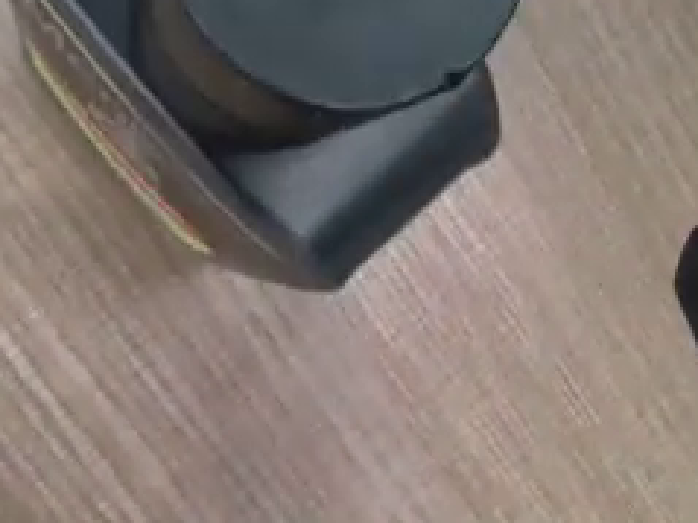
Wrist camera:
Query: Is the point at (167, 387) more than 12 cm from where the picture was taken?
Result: Yes
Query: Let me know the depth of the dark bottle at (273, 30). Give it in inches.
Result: 2.9 in.
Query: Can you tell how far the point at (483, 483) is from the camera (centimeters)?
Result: The point at (483, 483) sits about 22.9 cm away.
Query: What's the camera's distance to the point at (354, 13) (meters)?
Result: About 0.076 m from the camera.
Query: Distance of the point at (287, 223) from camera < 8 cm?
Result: No
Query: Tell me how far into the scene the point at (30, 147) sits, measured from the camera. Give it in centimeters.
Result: Depth: 19.4 cm.
